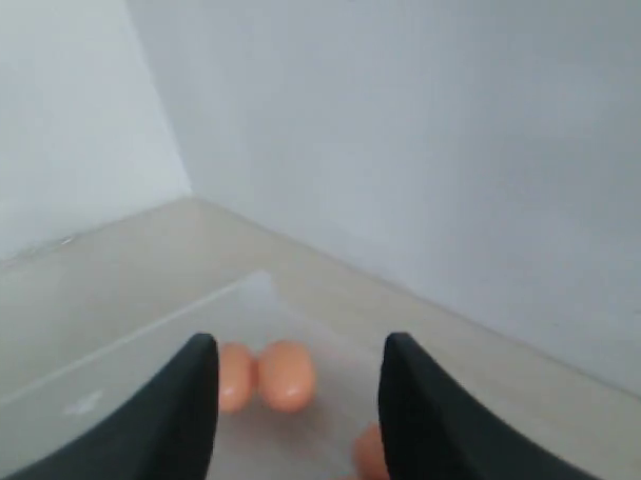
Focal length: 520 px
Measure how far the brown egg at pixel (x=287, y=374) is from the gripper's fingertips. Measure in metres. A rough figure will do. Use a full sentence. The gap between the jaw tips and the brown egg at pixel (x=287, y=374) is about 0.26 metres.
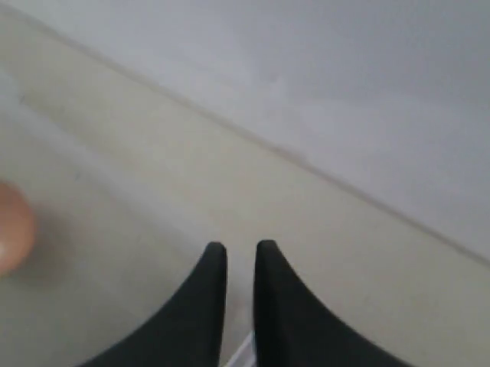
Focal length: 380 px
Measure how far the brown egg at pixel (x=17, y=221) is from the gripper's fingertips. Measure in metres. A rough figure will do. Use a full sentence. The gap between the jaw tips and the brown egg at pixel (x=17, y=221) is about 0.11 metres.
